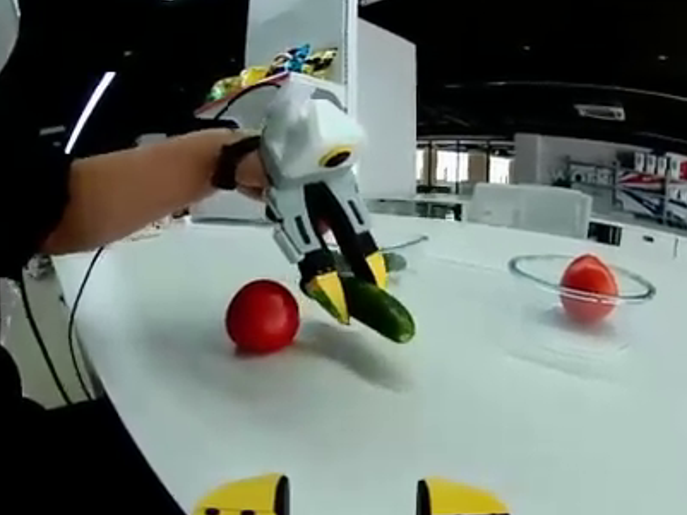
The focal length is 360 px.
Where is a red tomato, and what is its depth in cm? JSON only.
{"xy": [262, 312], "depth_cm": 30.7}
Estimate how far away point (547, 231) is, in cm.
115.3
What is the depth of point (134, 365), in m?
0.315
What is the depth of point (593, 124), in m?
4.462
